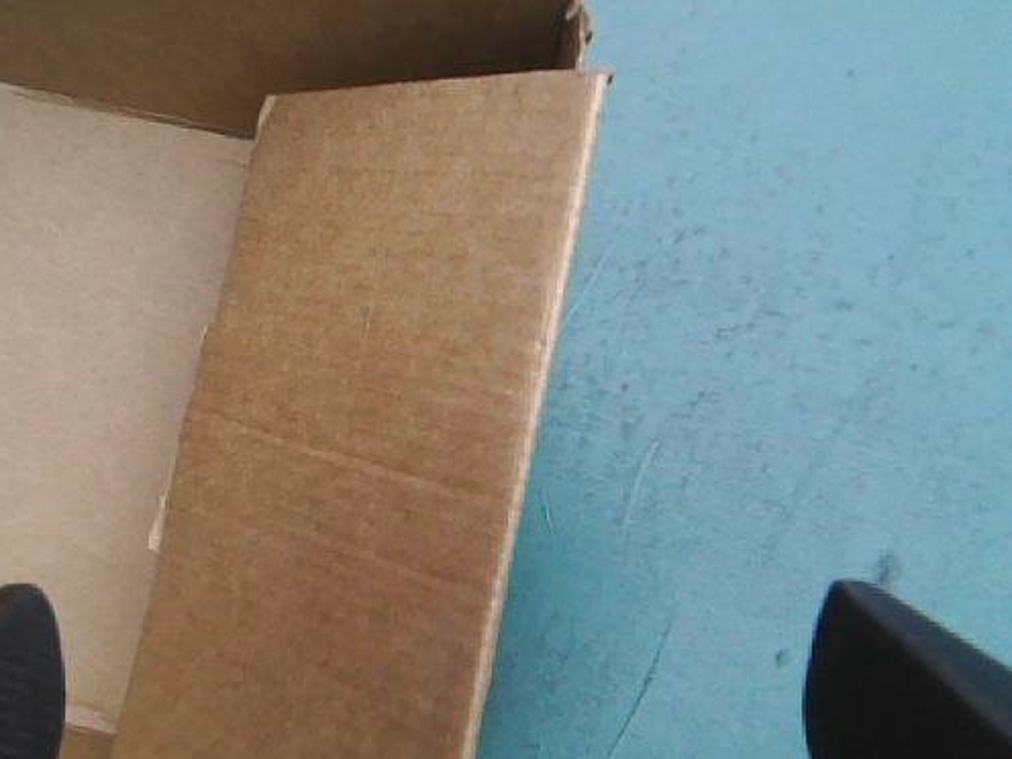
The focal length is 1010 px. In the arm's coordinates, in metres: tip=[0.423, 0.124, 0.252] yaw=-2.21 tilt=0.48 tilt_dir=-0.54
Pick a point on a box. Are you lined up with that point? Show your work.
Box: at (64, 162)
Going straight down, the gripper lands at: (439, 602)
Error right in the picture ≈ -0.117 m
Error up in the picture ≈ 0.117 m
Picture right, in the arm's axes = (cos(yaw), sin(yaw)) = (cos(-2.21), sin(-2.21)) = (-0.597, -0.803)
Picture up, in the arm's axes = (-sin(yaw), cos(yaw)) = (0.803, -0.597)
Move = error right · picture right + error up · picture up = -0.117 · (-0.597, -0.803) + 0.117 · (0.803, -0.597) = (0.164, 0.024) m
Goal = tip + move = (0.423, 0.124) + (0.164, 0.024) = (0.587, 0.148) m
Length of the move = √(0.164² + 0.024²) = 0.166 m
Lined up (within 0.02 m)? 0.166 ≥ 0.02, so no
